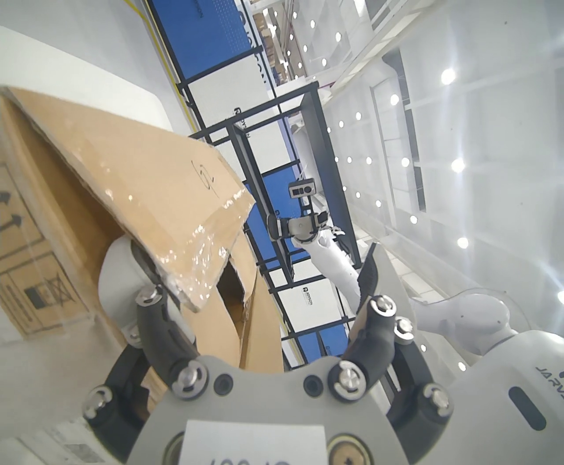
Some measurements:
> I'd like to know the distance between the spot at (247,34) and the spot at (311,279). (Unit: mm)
Close to 3022 mm.
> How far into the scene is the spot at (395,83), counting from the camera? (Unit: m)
The spot at (395,83) sits about 4.218 m away.
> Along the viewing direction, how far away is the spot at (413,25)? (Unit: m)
3.322 m.
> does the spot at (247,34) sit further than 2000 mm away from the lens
yes
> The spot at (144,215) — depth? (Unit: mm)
Looks like 109 mm.
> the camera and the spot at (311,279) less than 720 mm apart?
no
